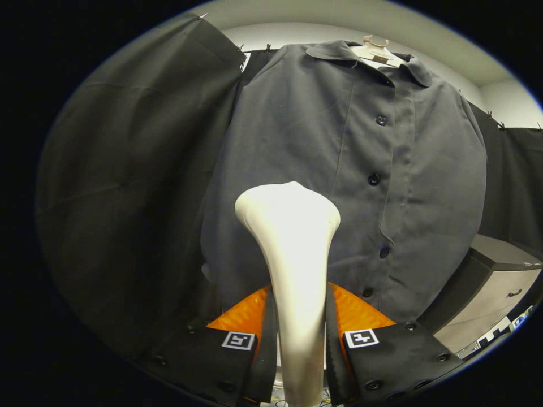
Input: How far away from the viewer does point (374, 334) sit in inches? Format: JSON
Output: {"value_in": 2.0}
Input: How far away from the viewer does the garment steamer seen at (296, 265) sit in inches? Format: JSON
Output: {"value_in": 4.6}
Input: How much distance separates the camera from the shirt seen at (347, 169) in inches? Format: JSON
Output: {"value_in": 8.8}
Input: Tell me which of point (238, 273) and point (153, 148) sits nearer to the lens. Format: JSON
Output: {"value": "point (238, 273)"}
Input: How far from the camera would you say point (394, 102) is in inches? Format: JSON
Output: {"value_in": 7.9}
Input: Which one is less deep in the scene, point (276, 239) or point (330, 184)? Format: JSON
Output: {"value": "point (276, 239)"}
